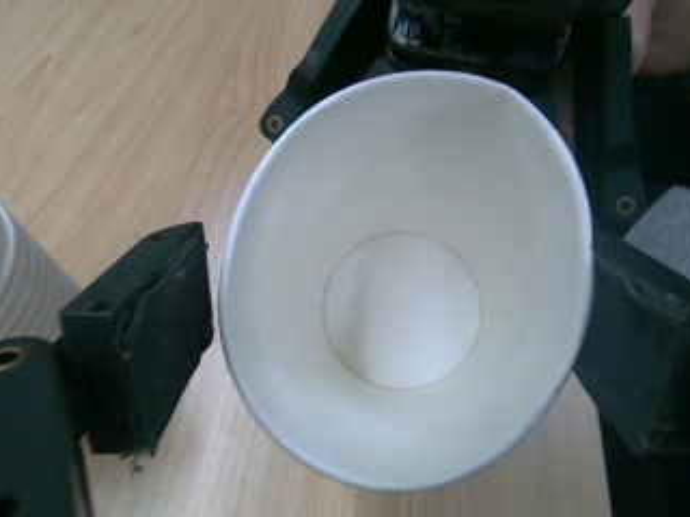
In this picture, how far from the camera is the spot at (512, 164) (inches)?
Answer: 3.7 inches.
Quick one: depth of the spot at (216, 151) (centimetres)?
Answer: 30.6 centimetres.
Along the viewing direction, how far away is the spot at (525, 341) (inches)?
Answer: 3.7 inches.
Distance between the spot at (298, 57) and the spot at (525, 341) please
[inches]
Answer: 12.9 inches.
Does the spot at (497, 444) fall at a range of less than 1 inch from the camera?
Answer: No.
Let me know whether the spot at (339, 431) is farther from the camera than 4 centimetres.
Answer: Yes.
